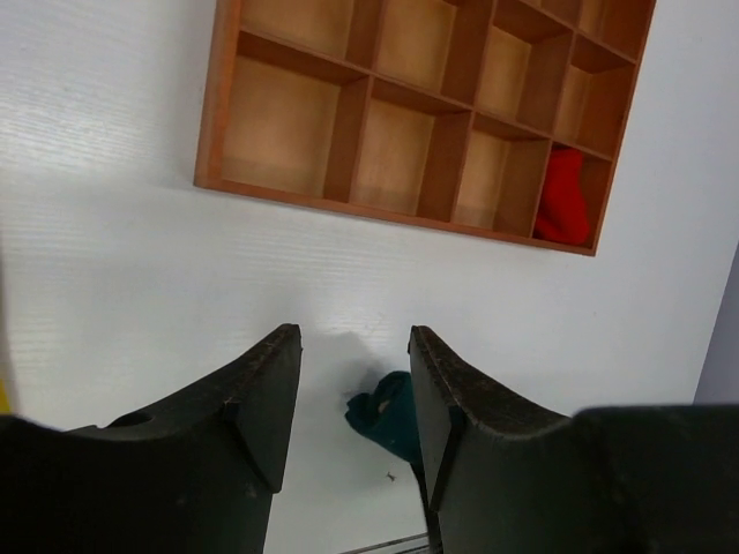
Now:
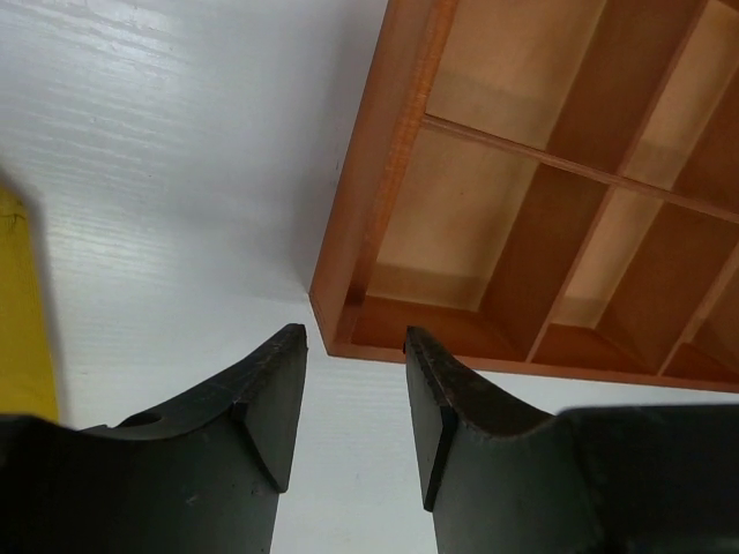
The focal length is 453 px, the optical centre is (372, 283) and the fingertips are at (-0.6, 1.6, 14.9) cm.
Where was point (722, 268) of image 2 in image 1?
[467, 140]
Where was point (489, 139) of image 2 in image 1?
[291, 44]
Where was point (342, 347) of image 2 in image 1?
[213, 182]
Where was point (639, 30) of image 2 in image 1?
out of view
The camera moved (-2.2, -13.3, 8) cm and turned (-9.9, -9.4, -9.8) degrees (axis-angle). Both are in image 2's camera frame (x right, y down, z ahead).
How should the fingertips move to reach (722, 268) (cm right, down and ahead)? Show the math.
In image 1: (467, 140)
Lens distortion: small
Corrected for the turn = (467, 140) rotated by (9.9, 9.4, 9.8) degrees = (592, 65)
Shift in y = 65 - 268 = -203 px
Pixels from centre = 65 - 283 = -218 px
Depth = (focal length · move down - pixels from centre · move ahead) / shift = (453 · (-13.3) - (-218) · 8) / (-203) = (-6024.9 - (-1744)) / (-203) = -4280.9 / (-203) = 21.1 cm
Right of the camera ≈ 16.5 cm
Down from the camera ≈ -0.7 cm
From the fingertips = (right, down, depth) - fingertips = (16.5, -0.7, 21.1) - (-0.6, 1.6, 14.9) = (17.1, -2.3, 6.2) cm
Between the fingers? no
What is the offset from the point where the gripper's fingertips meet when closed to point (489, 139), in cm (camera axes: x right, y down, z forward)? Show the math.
In image 1: (291, 44)
Lens distortion: small
Corrected for the turn = (291, 44) rotated by (9.9, 9.4, 9.8) degrees = (414, -70)
Shift in y = -70 - 139 = -209 px
Pixels from centre = -70 - 283 = -353 px
Depth = (focal length · move down - pixels from centre · move ahead) / shift = (453 · (-13.3) - (-353) · 8) / (-209) = (-6024.9 - (-2824)) / (-209) = -3200.9 / (-209) = 15.3 cm
Right of the camera = (x - centre x) · depth / focal length = (489 - 372) · 15.3 / 453 = 4.0 cm
Down from the camera = (y - centre y) · depth / focal length = (139 - 283) · 15.3 / 453 = -4.9 cm
From the fingertips = (right, down, depth) - fingertips = (4.0, -4.9, 15.3) - (-0.6, 1.6, 14.9) = (4.6, -6.5, 0.4) cm
Between the fingers? no
